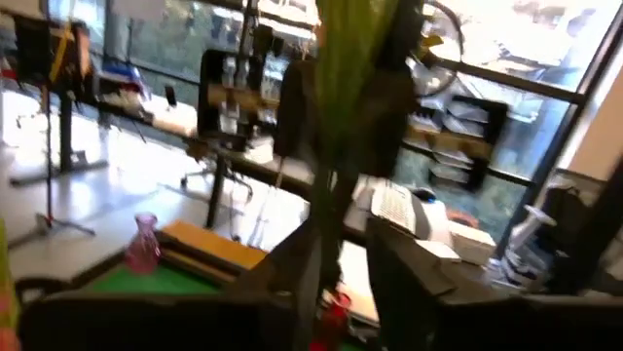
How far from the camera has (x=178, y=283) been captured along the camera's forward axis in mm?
610

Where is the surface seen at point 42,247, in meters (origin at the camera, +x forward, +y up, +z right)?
(1.672, -0.367, -1.460)

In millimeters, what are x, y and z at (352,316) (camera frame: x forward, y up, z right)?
(604, -264, 74)

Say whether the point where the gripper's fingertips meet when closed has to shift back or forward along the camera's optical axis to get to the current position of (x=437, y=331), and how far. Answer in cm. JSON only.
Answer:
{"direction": "back", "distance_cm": 5.4}

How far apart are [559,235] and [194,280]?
8.324 feet

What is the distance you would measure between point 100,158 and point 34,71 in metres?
1.22

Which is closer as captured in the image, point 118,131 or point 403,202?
point 403,202

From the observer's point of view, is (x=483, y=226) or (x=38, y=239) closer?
(x=38, y=239)

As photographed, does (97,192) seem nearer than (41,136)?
Yes

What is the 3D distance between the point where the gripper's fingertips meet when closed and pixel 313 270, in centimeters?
2.9

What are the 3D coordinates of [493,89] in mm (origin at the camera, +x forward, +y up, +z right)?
(3045, 870, 1738)

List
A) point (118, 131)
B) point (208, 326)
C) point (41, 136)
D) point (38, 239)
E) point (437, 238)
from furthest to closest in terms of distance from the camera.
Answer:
point (118, 131) > point (41, 136) > point (38, 239) > point (437, 238) > point (208, 326)

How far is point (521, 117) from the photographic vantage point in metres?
3.06

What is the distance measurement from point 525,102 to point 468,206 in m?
1.16

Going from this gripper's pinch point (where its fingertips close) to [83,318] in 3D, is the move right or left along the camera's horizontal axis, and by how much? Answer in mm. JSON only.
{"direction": "left", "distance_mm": 36}

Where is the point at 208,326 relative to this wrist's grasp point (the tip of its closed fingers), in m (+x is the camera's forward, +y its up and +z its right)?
(-0.075, 0.003, -0.022)

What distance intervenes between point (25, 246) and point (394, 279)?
222.9 centimetres

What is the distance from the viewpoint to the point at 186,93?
3.53 meters

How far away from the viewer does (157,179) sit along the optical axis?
2804 mm

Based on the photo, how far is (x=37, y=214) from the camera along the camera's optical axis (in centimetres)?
190.4

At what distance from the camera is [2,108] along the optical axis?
10.038 feet

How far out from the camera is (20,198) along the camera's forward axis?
2.01m

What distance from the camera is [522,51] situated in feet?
9.58

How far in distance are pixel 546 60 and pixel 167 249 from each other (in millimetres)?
3556

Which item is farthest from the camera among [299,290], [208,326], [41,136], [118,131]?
[118,131]

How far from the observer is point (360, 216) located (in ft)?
3.06

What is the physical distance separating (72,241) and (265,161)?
150.5 centimetres
